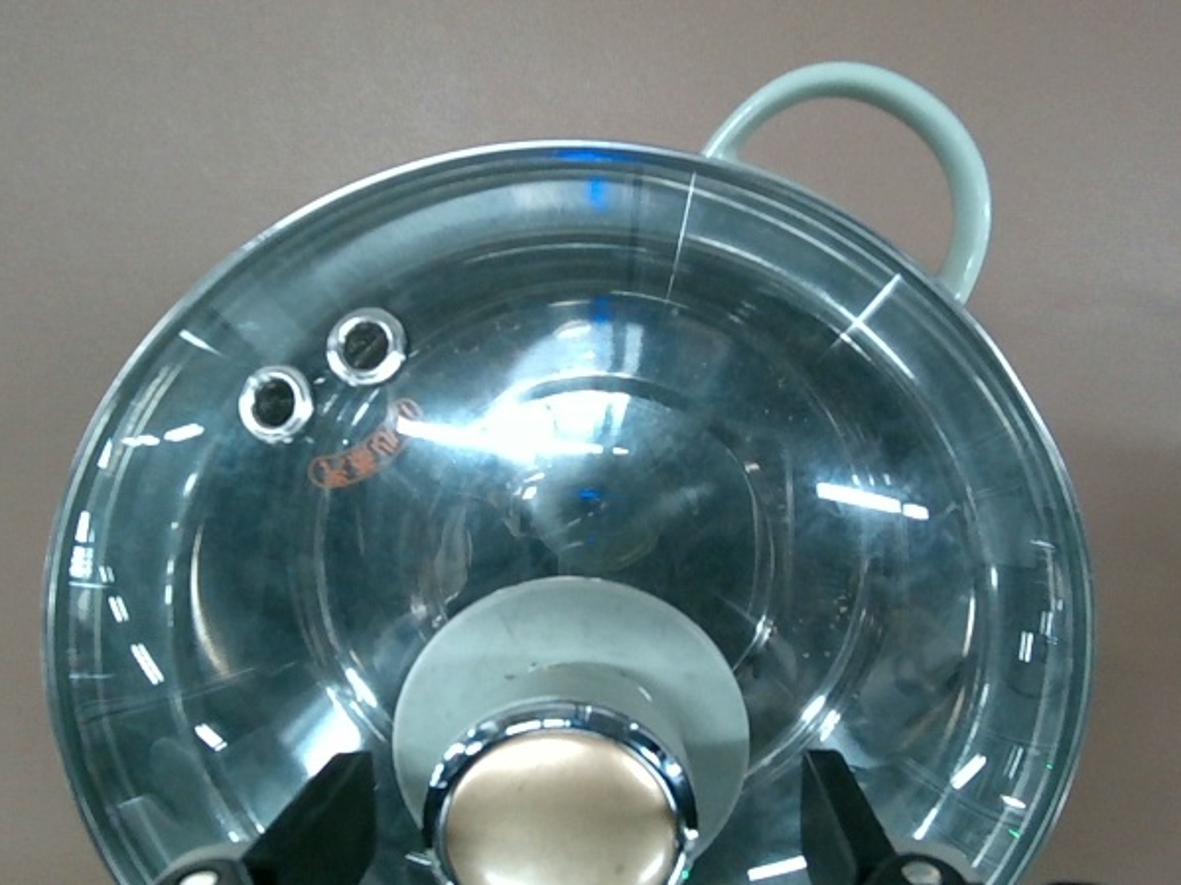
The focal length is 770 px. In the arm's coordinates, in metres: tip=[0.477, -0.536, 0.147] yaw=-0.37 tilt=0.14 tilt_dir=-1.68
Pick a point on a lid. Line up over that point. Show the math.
Lid: pixel (501, 369)
Where the gripper would land: (589, 770)
Offset right in the image: about -0.019 m
Offset up in the image: about 0.083 m
Image right, in the arm's axes = (cos(yaw), sin(yaw)) = (cos(-0.37), sin(-0.37)) = (0.932, -0.362)
Image up, in the arm's axes = (-sin(yaw), cos(yaw)) = (0.362, 0.932)
Move = offset right * image right + offset up * image up = -0.019 * (0.932, -0.362) + 0.083 * (0.362, 0.932) = (0.012, 0.084) m
New position = tip + move = (0.477, -0.536) + (0.012, 0.084) = (0.489, -0.452) m
Distance to move = sqrt(0.012^2 + 0.084^2) = 0.085 m
Lined up already (within 0.02 m)? 0.085 >= 0.02, so no
